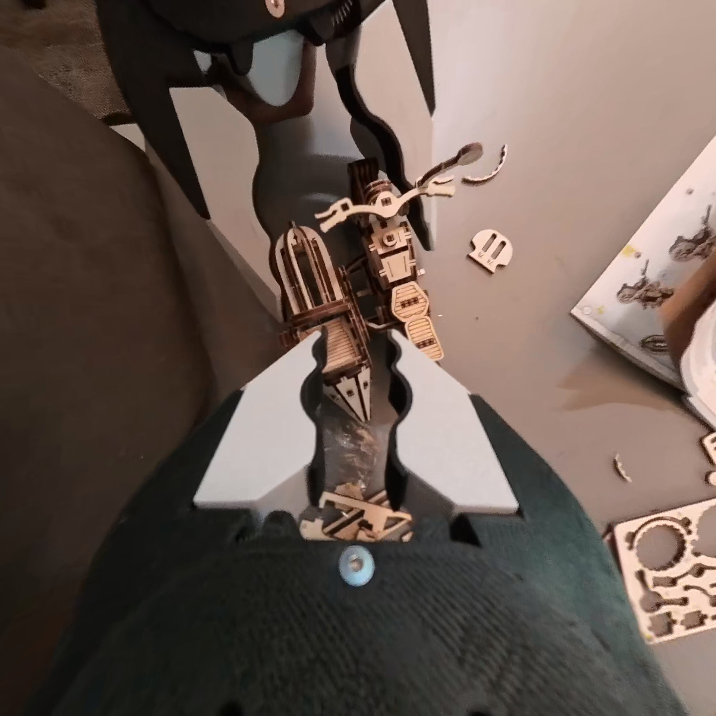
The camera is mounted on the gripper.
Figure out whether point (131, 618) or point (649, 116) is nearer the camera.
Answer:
Point (131, 618)
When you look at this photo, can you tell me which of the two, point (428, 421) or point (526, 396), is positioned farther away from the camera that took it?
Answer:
Point (526, 396)
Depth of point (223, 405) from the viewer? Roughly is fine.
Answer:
9cm
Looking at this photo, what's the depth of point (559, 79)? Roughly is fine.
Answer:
19cm
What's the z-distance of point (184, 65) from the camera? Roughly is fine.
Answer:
10cm
